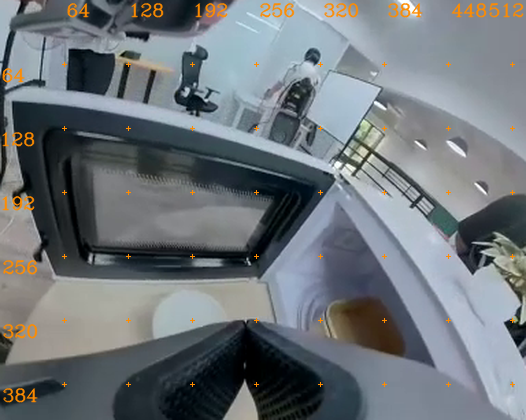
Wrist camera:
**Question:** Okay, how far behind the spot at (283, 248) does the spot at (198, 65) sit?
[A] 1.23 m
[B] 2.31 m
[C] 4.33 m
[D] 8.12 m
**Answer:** B

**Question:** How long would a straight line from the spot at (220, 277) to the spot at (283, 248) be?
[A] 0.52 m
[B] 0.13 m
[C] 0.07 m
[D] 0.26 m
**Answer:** B

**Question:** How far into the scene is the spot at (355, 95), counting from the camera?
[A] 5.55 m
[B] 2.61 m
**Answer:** B

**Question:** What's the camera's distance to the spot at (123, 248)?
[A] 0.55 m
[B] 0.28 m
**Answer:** B

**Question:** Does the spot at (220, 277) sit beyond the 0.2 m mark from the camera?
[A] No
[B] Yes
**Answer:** B

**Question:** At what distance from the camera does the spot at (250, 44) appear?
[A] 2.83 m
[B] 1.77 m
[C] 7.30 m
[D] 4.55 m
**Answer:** A

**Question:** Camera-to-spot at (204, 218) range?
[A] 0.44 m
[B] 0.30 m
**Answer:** B

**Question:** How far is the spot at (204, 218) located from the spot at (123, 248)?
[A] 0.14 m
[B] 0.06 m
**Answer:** A

